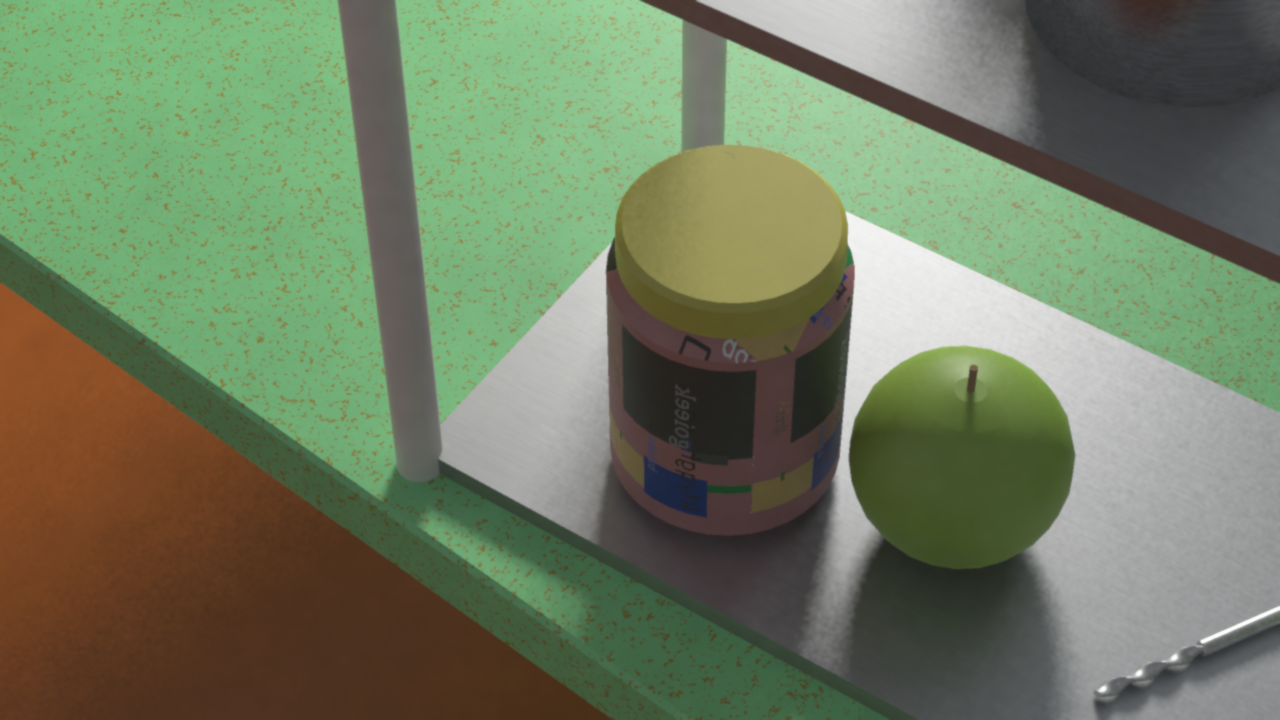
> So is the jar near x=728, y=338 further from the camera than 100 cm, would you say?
No
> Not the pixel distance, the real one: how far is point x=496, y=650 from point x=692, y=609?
73.6 cm
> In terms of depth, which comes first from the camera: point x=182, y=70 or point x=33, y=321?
Point x=182, y=70
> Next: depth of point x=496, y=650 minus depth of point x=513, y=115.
57.5 cm
